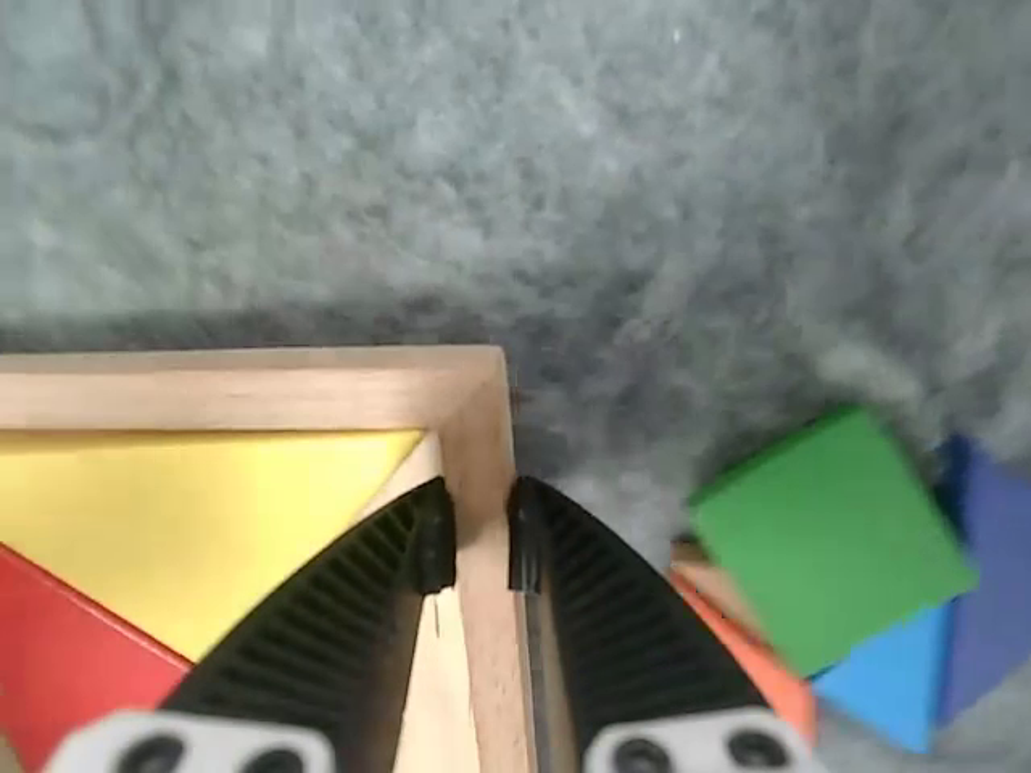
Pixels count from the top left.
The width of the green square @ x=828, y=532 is 0.03 metres.
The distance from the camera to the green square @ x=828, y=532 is 0.12 metres.
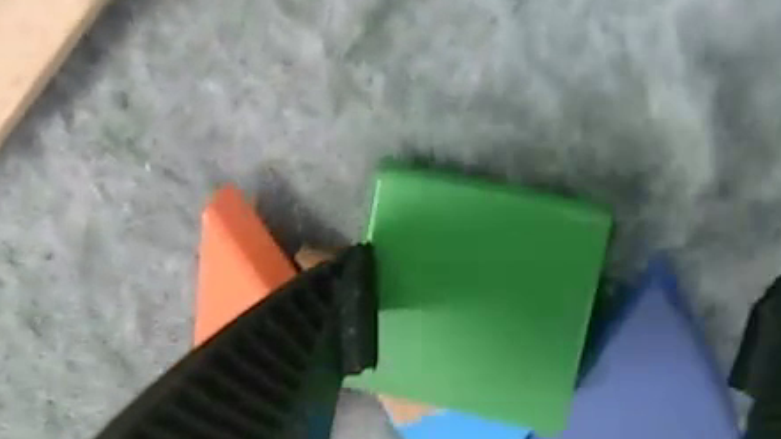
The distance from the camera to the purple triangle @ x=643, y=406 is 0.13 metres.
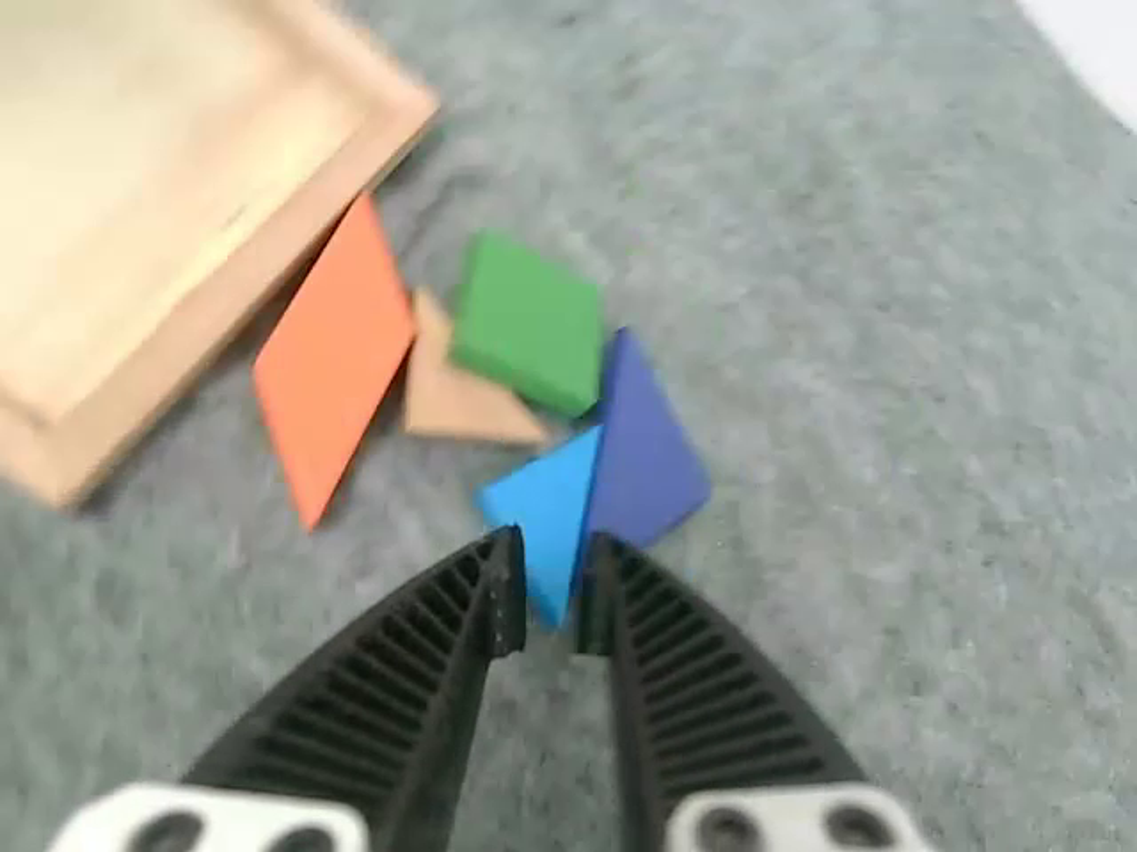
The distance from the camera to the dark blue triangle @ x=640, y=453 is 0.19 metres.
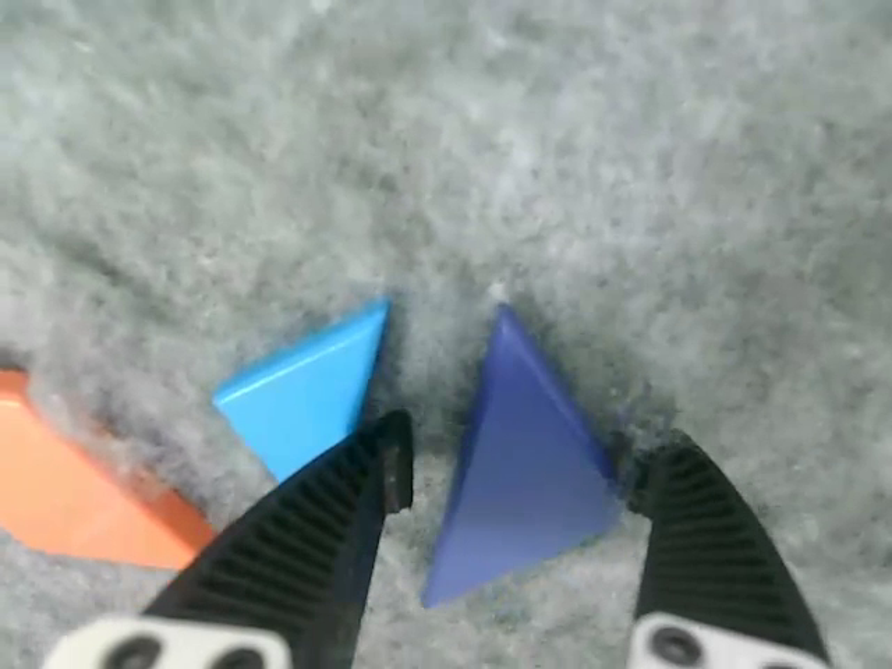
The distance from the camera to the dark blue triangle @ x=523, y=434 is 0.11 metres.
